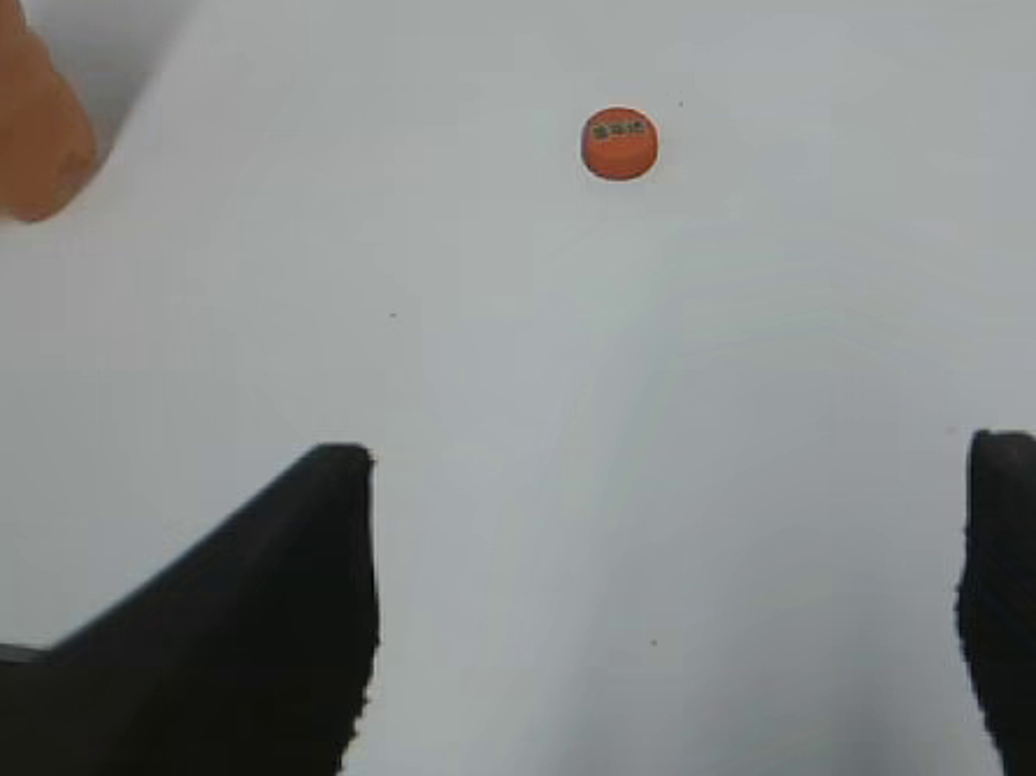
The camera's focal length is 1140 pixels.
* **estimated width of the small round orange cap:** 2.9 cm
* **measured depth of the small round orange cap:** 43.2 cm
